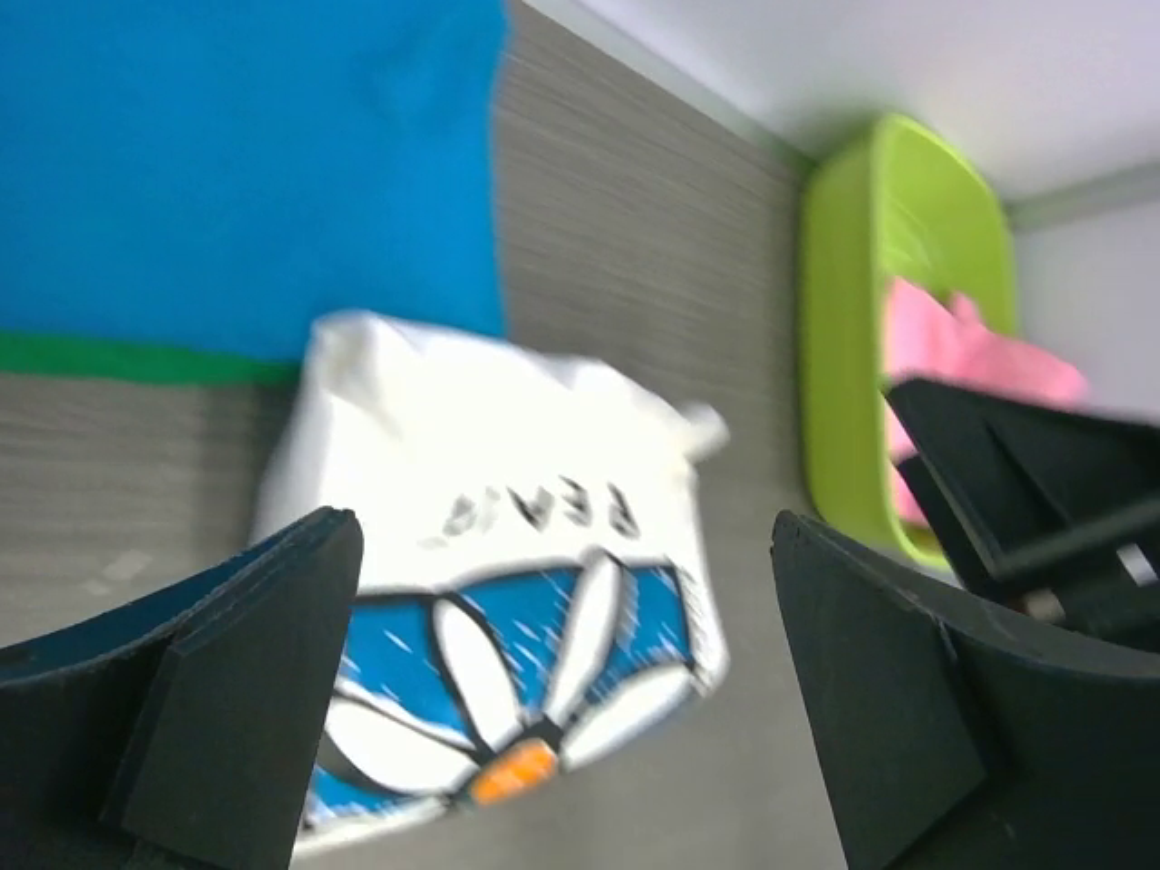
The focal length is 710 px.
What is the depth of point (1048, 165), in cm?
64.2
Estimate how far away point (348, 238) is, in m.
0.275
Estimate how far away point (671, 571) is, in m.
0.384
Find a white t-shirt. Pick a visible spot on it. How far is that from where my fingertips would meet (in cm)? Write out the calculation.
Where the fingertips would meet: at (565, 526), depth ≈ 14.9 cm
White t-shirt: at (490, 454), depth ≈ 31.4 cm
Ahead = object depth - fingertip depth = 31.4 - 14.9 = 16.5 cm
Right of the fingertips ≈ -3.7 cm
Down from the fingertips ≈ -1.2 cm
Distance = √(ahead² + right² + down²) = √(16.5² + (-3.7)² + (-1.2)²) = 17.0 cm
